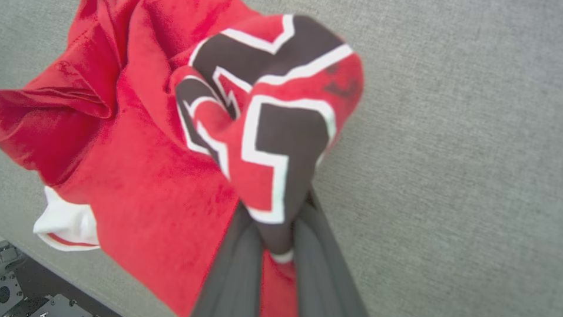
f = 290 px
(1) Is point <40, 15> located more distant from the camera compared to point <459, 169>? Reply YES or NO.
Solution: YES
(2) Which is the closer of the two, point <396, 37> or point <61, 39>?
Solution: point <396, 37>
(3) Distance of point <462, 143> from the lens? Round it. Don't use digits.
Solution: seventeen centimetres
(4) What's the depth of point <504, 110> in this frame? Round it. Don't use digits.
Solution: seventeen centimetres
(5) Depth of point <327, 181> from the viewer? Round it. Don't use digits.
Solution: eighteen centimetres
(6) Using depth, how far is point <396, 37> from point <504, 110>? Round it. Don't use digits.
Solution: eight centimetres
